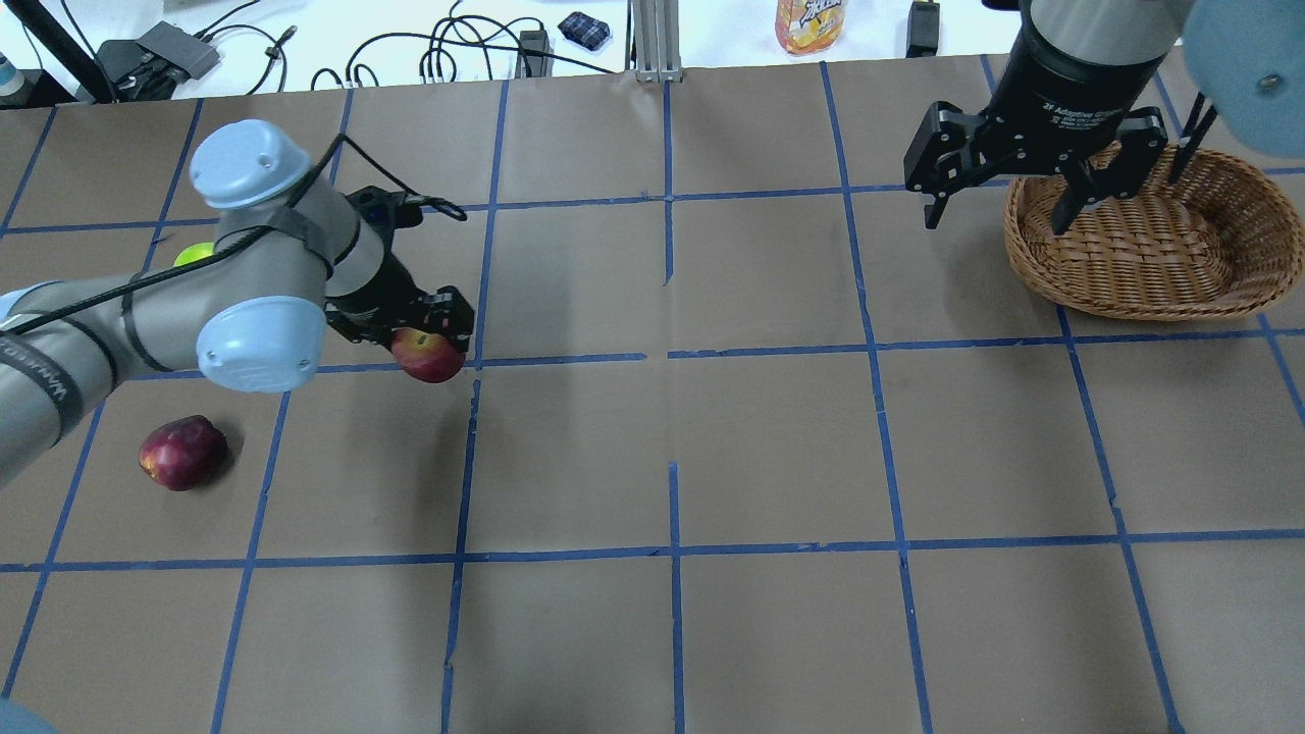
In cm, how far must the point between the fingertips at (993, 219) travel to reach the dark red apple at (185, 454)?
84.8
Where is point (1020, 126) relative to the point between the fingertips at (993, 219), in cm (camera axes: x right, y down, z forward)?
-3.9, -3.2, -11.5
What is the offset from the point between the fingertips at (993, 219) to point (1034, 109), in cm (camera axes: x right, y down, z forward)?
-3.8, -3.7, -13.0
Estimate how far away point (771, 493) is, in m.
0.807
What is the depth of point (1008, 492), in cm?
79.4
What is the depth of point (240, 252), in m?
0.495
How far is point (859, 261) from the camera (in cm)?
92.4
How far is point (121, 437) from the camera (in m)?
0.878
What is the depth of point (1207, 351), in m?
0.846
